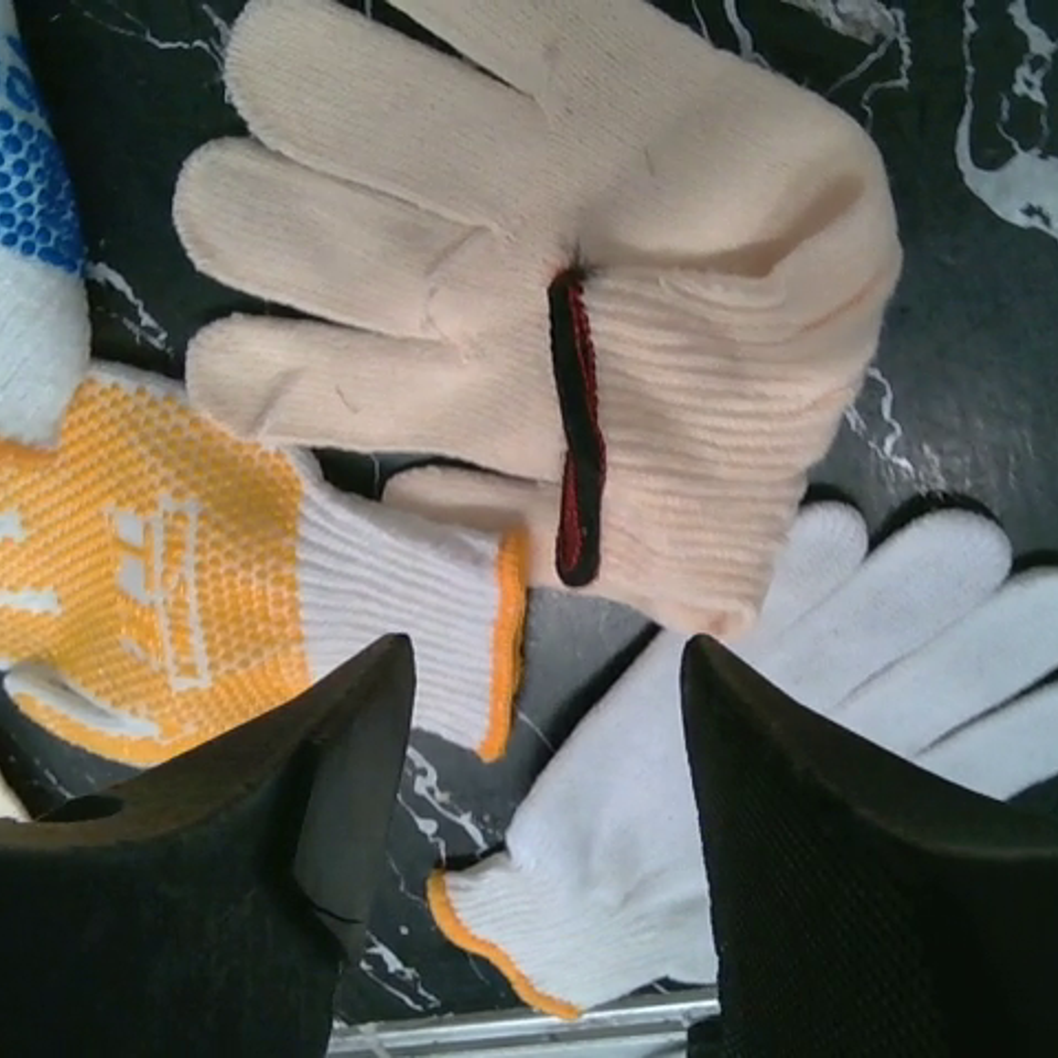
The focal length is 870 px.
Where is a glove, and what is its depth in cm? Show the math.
Location: (600, 252)
Opposite edges: (252, 139), (845, 407)
Apparent size = √((845 − 252)² + (407 − 139)²) = 651 px
True size ≈ 13.8 cm
Distance from the camera = focal length × true size / apparent size = 870 × 13.8 / 651 = 18.4 cm
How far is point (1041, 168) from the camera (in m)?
0.166
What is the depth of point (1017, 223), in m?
0.172
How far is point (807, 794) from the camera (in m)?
0.080
